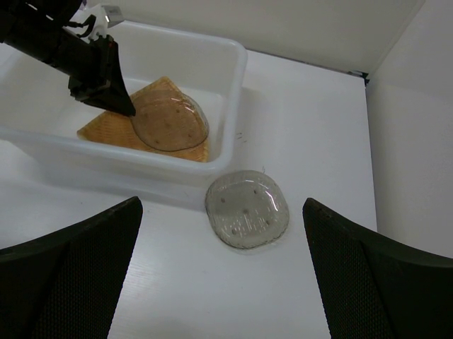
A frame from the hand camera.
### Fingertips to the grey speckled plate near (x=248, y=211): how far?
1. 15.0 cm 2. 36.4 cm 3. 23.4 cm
2.

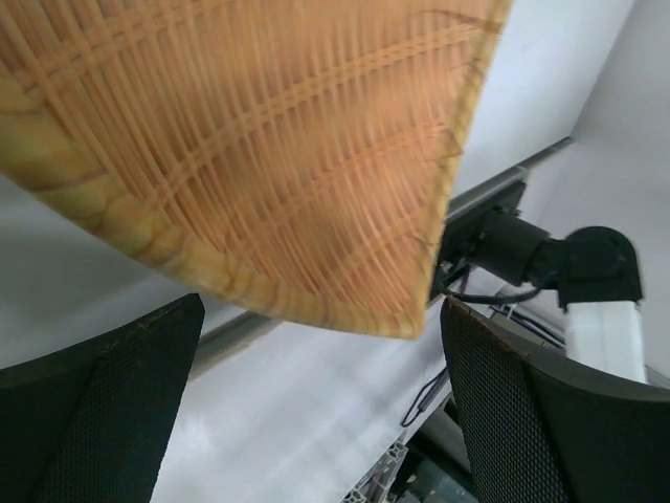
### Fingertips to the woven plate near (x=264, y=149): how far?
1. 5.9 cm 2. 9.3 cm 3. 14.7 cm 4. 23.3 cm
1.

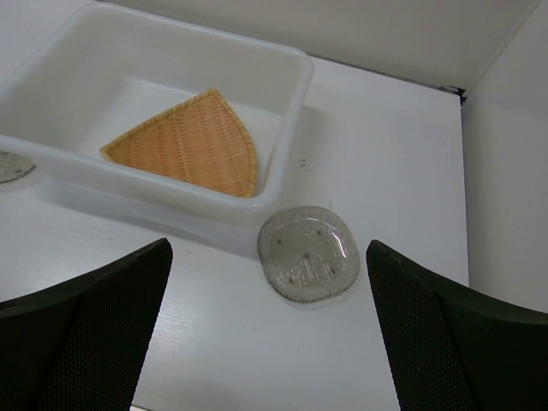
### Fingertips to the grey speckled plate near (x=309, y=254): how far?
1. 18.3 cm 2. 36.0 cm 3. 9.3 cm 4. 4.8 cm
2.

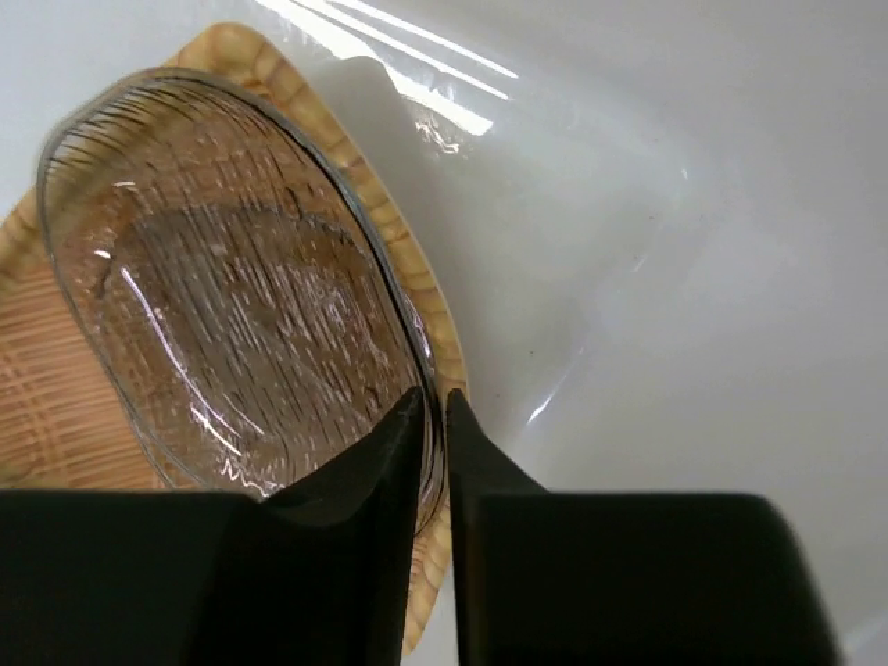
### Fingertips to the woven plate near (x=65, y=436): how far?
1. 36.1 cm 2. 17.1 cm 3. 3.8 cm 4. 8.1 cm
2.

